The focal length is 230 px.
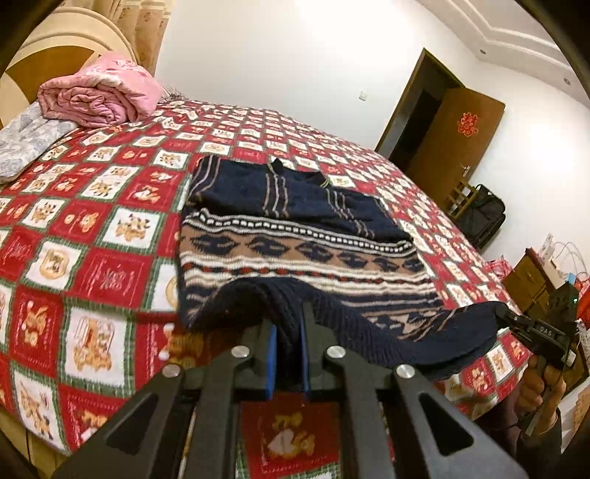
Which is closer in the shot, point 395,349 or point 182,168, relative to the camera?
point 395,349

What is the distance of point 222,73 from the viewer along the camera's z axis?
148.5 centimetres

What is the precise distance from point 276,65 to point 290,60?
13.9cm

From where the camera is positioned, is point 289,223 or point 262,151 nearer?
point 289,223

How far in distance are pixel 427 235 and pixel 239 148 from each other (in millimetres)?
637

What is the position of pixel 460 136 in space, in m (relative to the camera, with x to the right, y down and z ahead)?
(2.081, -1.382, 1.865)

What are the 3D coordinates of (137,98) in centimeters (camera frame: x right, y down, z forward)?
(-51.0, -51.6, 49.8)

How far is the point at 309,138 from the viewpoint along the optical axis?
1028 mm

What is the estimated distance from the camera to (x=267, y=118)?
3.664 feet

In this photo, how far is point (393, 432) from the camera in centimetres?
4.9

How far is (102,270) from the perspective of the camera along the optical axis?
0.20 meters

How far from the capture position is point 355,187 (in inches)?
25.46

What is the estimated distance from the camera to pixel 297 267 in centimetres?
30.1

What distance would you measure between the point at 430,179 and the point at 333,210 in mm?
2711

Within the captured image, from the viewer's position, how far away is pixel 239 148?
0.57 metres

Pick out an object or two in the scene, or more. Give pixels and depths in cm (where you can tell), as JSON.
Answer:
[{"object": "navy knitted sweater", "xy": [295, 251], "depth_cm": 32.4}, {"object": "folded pink quilt", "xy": [100, 96]}, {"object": "grey pillow", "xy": [26, 140]}, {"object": "brown door", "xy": [457, 144], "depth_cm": 192.7}]

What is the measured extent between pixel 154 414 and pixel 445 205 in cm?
287.1
